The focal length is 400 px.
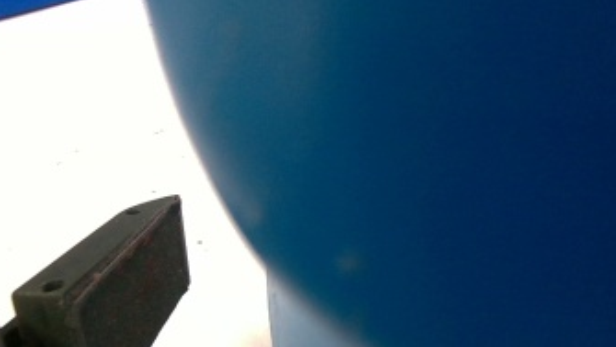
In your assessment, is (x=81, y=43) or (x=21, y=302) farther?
(x=81, y=43)

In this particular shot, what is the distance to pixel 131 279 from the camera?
7.6 cm

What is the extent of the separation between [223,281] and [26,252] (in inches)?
3.50

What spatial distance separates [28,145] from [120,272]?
7.85 inches

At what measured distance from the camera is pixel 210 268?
6.80 inches

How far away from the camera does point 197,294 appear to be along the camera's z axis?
165mm

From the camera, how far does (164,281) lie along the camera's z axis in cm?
8.8

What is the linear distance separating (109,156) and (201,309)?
10.8 cm

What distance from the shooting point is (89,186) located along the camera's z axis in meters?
0.21

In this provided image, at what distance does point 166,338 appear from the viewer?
15.2 centimetres

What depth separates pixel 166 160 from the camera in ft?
0.71

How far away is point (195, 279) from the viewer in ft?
0.56

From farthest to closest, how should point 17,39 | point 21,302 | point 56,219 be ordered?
point 17,39 > point 56,219 > point 21,302

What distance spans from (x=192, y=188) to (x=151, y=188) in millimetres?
20

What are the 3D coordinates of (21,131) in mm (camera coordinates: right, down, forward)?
(-162, -24, 237)

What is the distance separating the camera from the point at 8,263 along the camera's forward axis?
0.582ft

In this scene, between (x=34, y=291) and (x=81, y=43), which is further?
(x=81, y=43)

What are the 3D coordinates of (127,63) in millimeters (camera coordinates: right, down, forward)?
(-123, -75, 284)

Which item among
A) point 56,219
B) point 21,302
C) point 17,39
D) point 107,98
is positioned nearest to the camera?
point 21,302

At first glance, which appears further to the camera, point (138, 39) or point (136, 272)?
point (138, 39)

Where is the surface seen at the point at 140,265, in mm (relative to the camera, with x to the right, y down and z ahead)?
(-32, 18, 78)

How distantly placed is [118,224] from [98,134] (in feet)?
0.57

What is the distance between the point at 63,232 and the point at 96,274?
14.4cm
